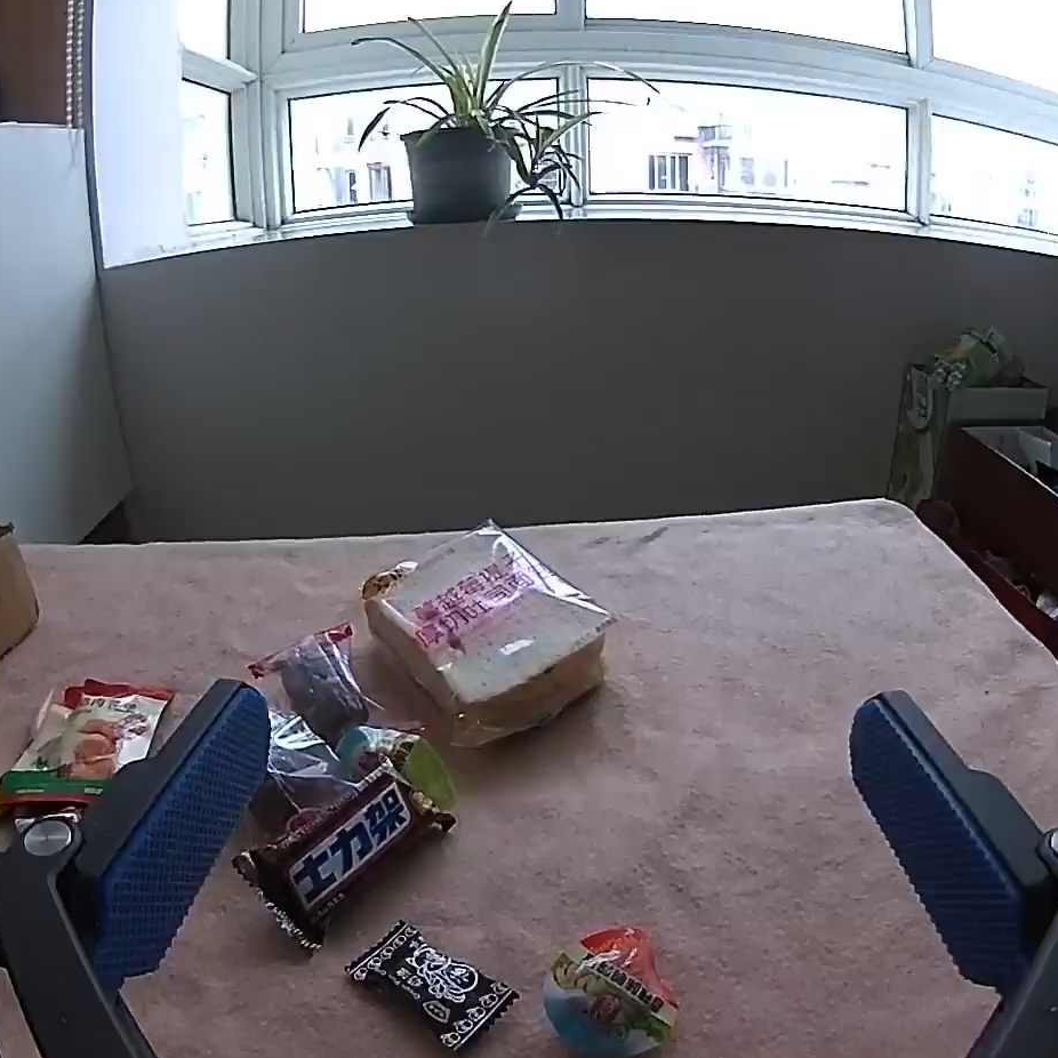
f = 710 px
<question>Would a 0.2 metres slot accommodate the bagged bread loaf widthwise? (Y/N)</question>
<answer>Y</answer>
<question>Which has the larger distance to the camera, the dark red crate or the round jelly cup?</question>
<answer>dark red crate</answer>
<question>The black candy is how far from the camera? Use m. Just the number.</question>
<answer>0.173</answer>
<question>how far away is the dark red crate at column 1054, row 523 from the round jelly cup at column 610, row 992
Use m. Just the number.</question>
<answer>0.699</answer>
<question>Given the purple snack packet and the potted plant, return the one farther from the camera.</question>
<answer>potted plant</answer>
